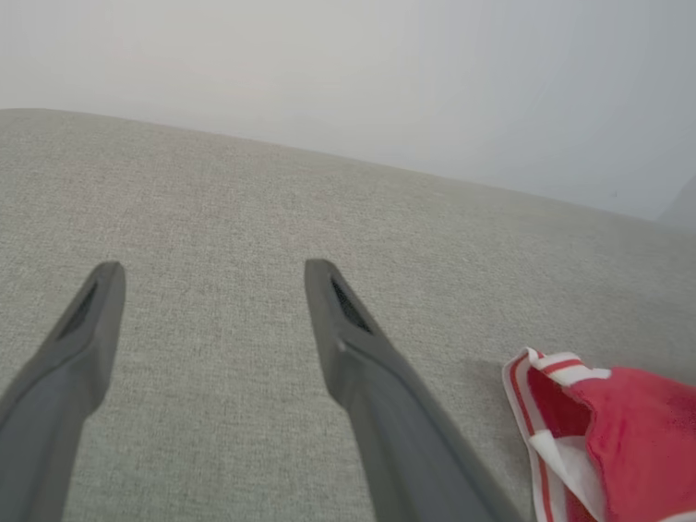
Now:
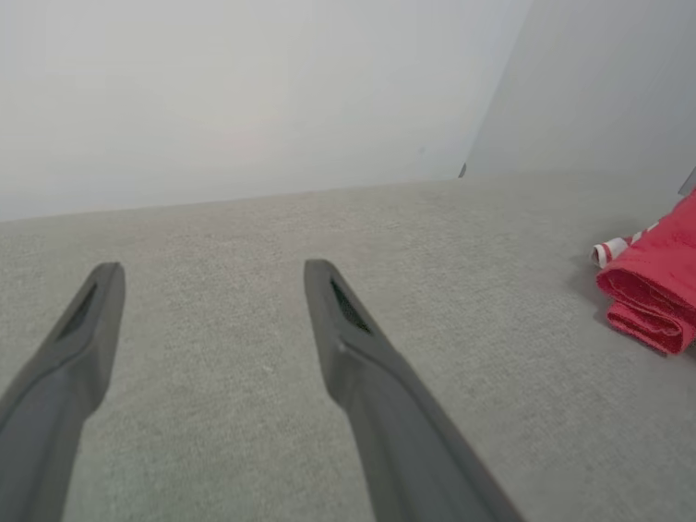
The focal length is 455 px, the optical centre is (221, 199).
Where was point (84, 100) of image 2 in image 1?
[326, 73]
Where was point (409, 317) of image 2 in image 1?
[570, 269]
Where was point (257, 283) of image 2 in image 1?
[455, 218]
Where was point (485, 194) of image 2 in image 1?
[661, 226]
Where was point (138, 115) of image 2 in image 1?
[362, 95]
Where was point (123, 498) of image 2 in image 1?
[371, 282]
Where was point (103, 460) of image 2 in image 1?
[358, 264]
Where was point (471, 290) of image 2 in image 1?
[626, 273]
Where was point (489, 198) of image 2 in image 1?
[664, 229]
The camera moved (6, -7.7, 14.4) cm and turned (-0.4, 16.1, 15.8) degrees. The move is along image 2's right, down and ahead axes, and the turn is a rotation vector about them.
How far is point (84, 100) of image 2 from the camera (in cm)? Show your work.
Match in image 1: (326, 73)
Lens distortion: small
Corrected for the turn = (326, 73) rotated by (0.4, -16.1, -15.8) degrees = (160, 65)
Shift in x = 160 - 84 = 76 px
Pixels from centre = 160 - 221 = -61 px
Depth = (focal length * move right - pixels from centre * move ahead) / shift = (455 * 6 - (-61) * 14.4) / 76 = (2730 - (-878.4)) / 76 = 3608.4 / 76 = 47.5 cm
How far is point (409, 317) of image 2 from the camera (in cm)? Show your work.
Match in image 1: (570, 269)
Lens distortion: too large to triangulate
Estimated depth ~ 26.0 cm
